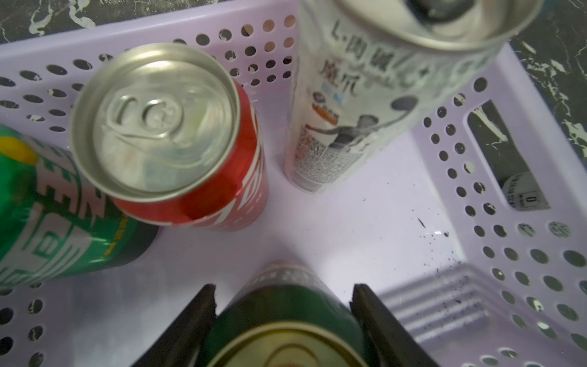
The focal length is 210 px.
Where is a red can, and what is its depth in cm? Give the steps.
Position in the image: (177, 142)
Endpoints: (111, 198), (226, 72)
Size in pixels = sqrt((226 - 111)**2 + (198 - 72)**2) = 171 px
Actual size ~ 5.3 cm
Depth = focal length * actual size / size in pixels = 210 * 5.3 / 171 = 6.5 cm
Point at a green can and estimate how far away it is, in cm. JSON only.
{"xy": [47, 215], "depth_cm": 8.2}
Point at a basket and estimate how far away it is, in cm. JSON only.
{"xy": [508, 253], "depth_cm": 14.4}
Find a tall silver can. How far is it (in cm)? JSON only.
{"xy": [365, 104], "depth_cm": 5.8}
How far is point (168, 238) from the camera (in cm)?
16.6
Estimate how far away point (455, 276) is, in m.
0.170
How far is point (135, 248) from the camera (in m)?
0.143
